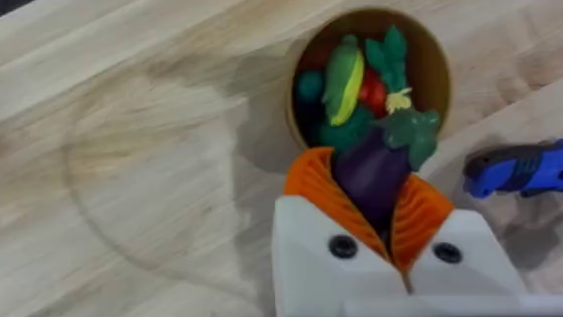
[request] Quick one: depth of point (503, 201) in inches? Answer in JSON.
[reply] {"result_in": 16.9}
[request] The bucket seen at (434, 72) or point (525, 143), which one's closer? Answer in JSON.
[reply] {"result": "bucket seen at (434, 72)"}
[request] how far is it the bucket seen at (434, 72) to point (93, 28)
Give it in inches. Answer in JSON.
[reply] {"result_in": 13.5}
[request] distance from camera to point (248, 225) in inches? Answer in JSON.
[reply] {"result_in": 15.2}
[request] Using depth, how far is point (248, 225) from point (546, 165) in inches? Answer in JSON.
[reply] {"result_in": 12.8}
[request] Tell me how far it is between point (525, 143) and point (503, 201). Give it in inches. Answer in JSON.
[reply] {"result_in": 2.9}
